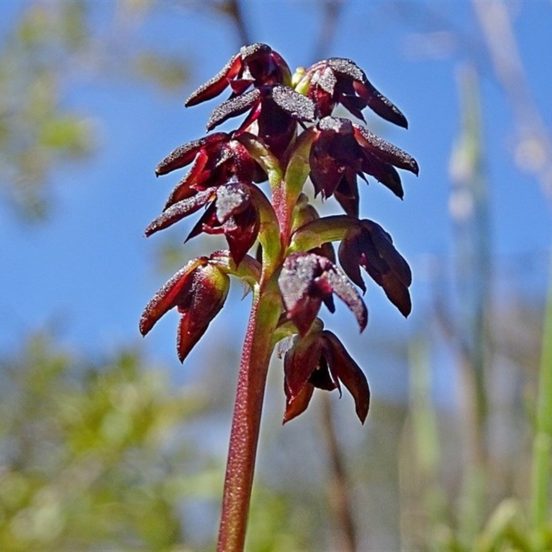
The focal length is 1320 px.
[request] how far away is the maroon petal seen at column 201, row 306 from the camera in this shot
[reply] 0.069 metres
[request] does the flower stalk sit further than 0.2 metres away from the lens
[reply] no
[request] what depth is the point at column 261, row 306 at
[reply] 0.067 metres
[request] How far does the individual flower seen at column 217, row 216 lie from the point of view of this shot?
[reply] 0.066 metres
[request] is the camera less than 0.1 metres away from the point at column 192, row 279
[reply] yes
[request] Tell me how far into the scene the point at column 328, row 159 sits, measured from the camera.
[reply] 0.070 metres
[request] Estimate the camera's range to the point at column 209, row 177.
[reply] 0.071 metres
